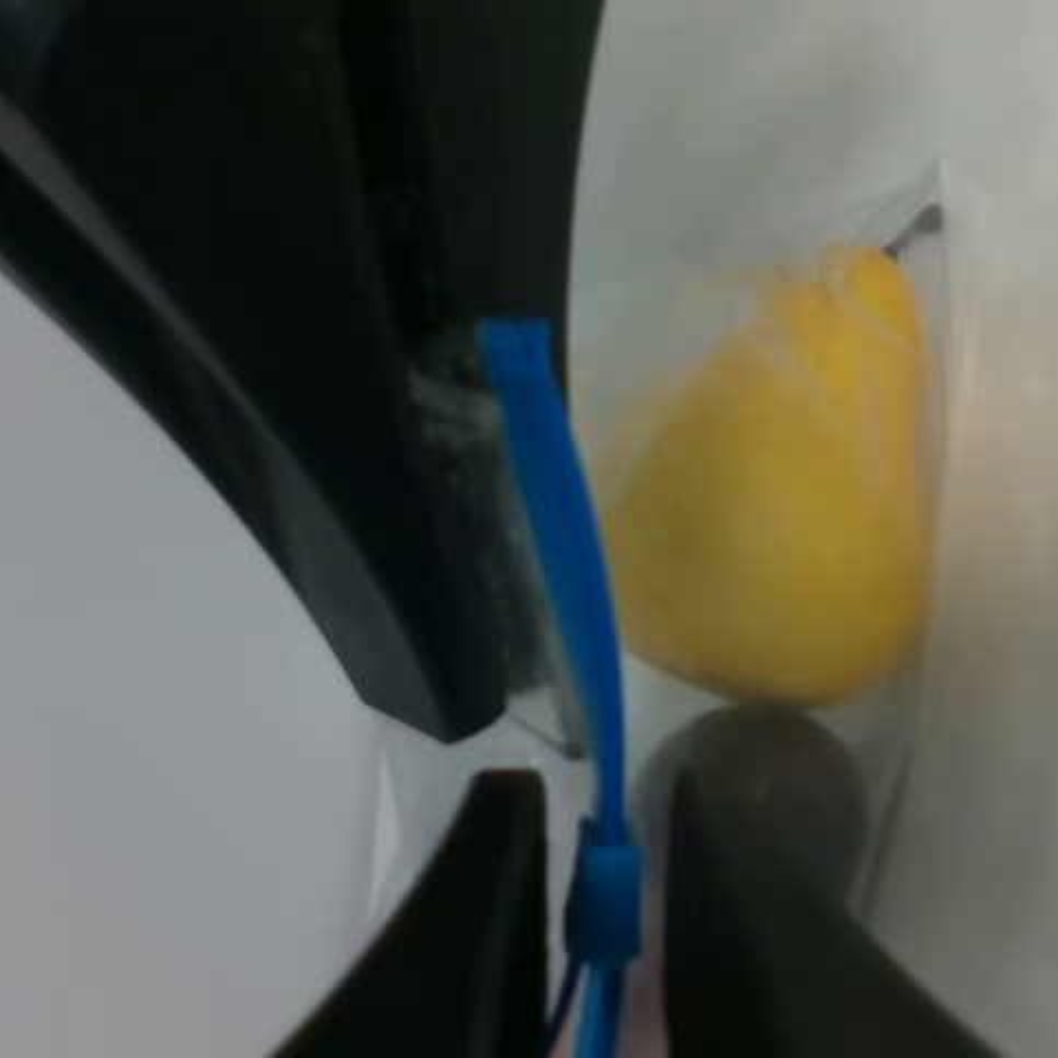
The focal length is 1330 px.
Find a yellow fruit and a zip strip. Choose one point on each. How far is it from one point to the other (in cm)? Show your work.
Yellow fruit: pixel (781, 532), depth ≈ 21.0 cm
Zip strip: pixel (567, 554), depth ≈ 11.2 cm
Gap in the image plane ≈ 3.3 cm
Depth gap = 21.0 − 11.2 = 9.8 cm
Distance = √(gap in the image plane² + depth gap²) = √(3.3² + 9.8²) = 10.3 cm
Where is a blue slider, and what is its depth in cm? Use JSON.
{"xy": [602, 898], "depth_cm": 11.9}
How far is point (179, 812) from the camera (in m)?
0.438
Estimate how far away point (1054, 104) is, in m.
0.242
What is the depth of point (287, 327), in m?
0.098
